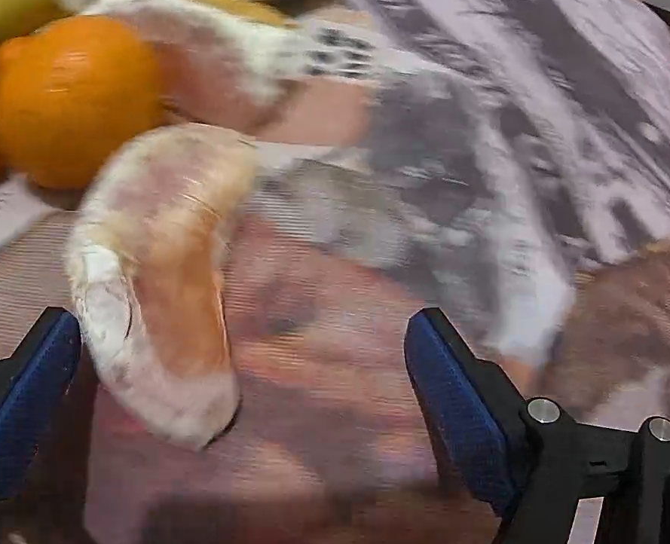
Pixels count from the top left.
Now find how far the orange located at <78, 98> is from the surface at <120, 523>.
approximately 0.121 metres
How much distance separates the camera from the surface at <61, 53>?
approximately 0.118 metres
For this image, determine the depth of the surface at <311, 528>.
approximately 0.097 metres
